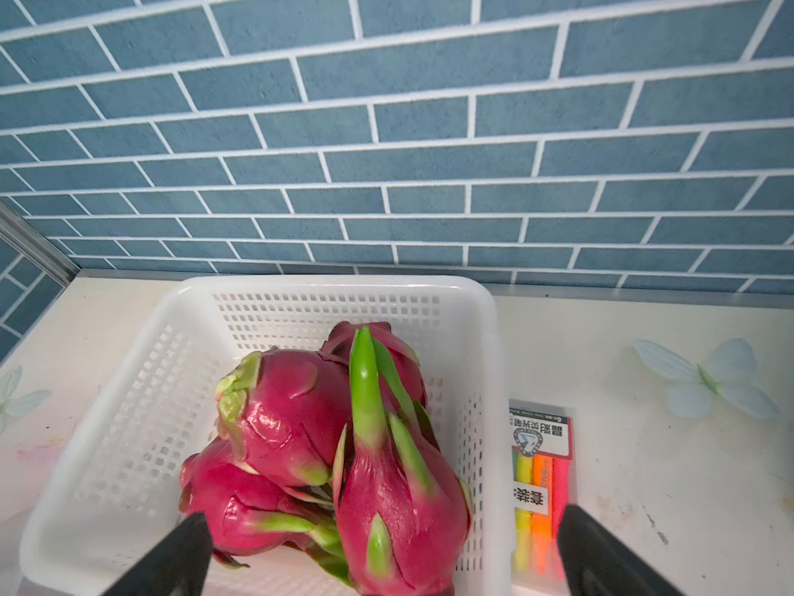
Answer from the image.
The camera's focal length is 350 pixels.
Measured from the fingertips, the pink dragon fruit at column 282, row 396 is 148 millimetres away.
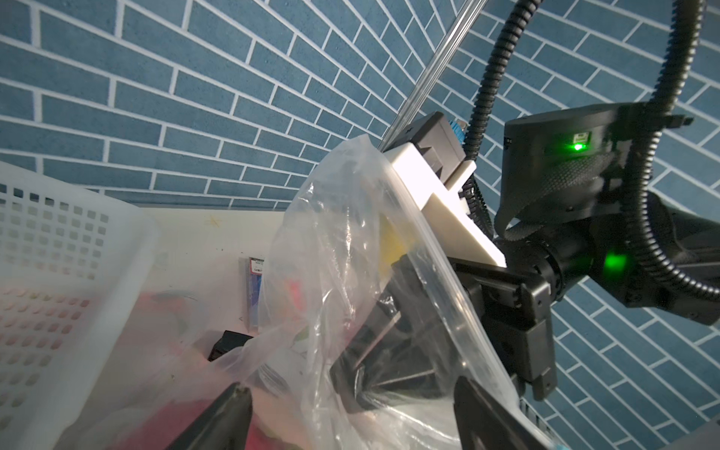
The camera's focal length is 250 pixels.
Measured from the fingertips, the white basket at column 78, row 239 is 344 millimetres away.
